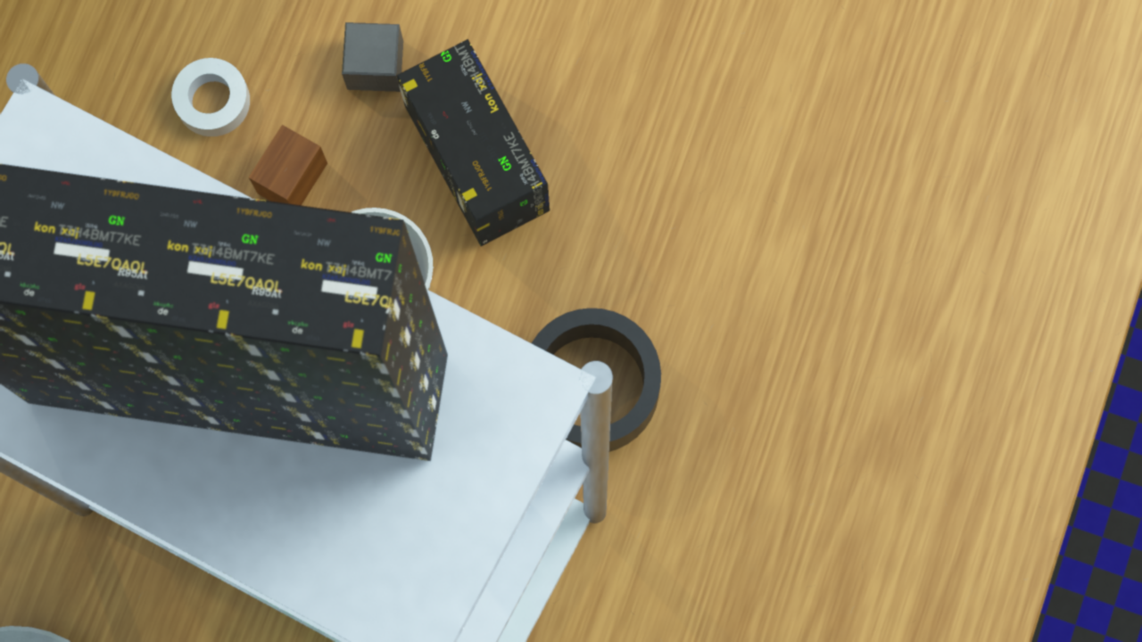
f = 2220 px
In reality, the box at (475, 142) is 0.06 metres wide.
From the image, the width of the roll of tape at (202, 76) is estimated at 0.06 metres.
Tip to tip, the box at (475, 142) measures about 0.14 metres.
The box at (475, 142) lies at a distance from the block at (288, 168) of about 0.14 metres.
